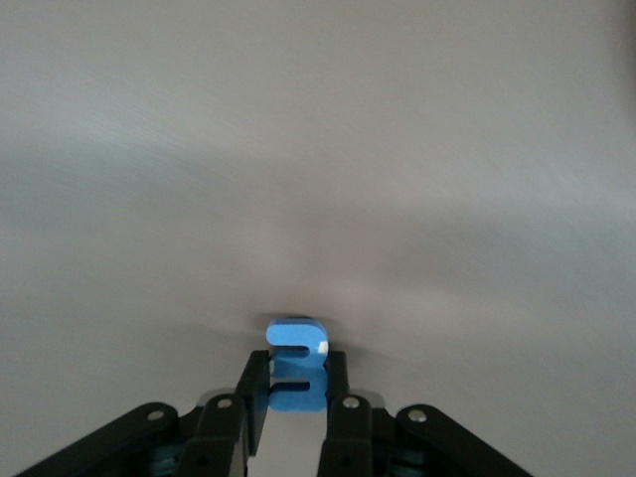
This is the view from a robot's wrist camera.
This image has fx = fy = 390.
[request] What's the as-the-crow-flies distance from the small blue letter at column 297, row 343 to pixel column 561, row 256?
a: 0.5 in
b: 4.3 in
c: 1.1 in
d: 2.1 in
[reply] b
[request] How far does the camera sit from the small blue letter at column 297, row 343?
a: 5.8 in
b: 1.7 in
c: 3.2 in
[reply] a
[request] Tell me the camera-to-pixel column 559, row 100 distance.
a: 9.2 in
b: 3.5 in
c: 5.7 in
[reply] c
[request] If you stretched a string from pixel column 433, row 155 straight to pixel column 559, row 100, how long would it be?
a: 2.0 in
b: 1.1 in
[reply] a
